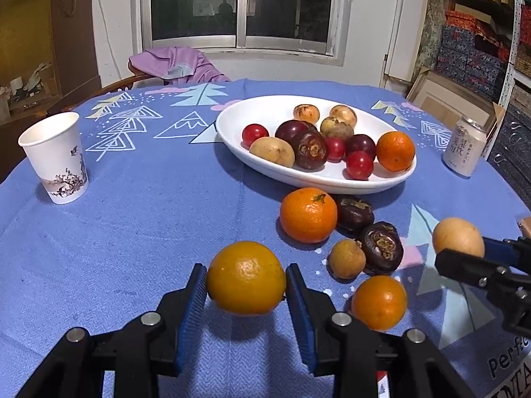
1. So how far away from us is the yellow-orange citrus in this picture?
105 millimeters
2. How far is the table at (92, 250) from where the picture was taken?
187 millimeters
3. Work out how far the paper cup at (56, 157) is from the table.
101 millimeters
4. Quick check: width of the yellow-orange citrus?
35 millimeters
